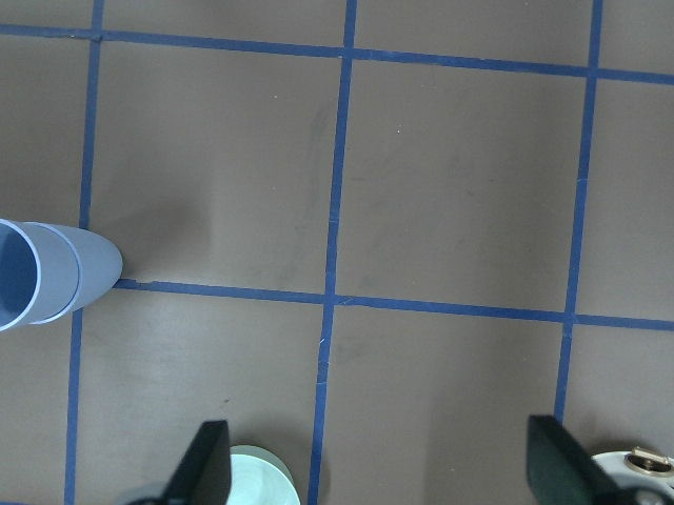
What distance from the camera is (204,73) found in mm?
471

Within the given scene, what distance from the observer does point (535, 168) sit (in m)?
0.48

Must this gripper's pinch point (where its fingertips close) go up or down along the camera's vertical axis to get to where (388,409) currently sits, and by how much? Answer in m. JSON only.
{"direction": "down", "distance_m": 0.100}

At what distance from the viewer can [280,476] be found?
46.8cm

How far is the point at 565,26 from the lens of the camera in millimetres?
468

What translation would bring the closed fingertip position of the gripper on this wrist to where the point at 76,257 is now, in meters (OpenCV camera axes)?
(-0.216, -0.054, 0.221)

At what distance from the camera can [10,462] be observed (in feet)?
1.62

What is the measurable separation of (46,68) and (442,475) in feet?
1.83

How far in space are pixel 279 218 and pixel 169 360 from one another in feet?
0.59

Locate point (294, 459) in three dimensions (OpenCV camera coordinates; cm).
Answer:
(-4.5, 20.8, 49.3)

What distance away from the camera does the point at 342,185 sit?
1.565ft

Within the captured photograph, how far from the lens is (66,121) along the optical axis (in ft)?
1.56

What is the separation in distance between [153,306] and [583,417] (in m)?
0.44

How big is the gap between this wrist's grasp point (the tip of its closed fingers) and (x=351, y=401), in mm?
341

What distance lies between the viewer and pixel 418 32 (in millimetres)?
468

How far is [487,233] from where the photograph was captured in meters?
0.48

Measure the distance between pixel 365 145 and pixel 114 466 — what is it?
409 mm

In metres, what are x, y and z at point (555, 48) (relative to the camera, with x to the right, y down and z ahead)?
(0.208, -0.196, 0.469)

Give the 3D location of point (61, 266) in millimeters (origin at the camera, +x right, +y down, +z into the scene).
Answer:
(-203, 10, 358)

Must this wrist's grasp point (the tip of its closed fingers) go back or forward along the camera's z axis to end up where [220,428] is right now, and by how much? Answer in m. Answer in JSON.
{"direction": "back", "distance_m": 0.022}

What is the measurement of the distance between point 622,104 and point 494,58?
0.13 metres

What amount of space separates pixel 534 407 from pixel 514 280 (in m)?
0.13
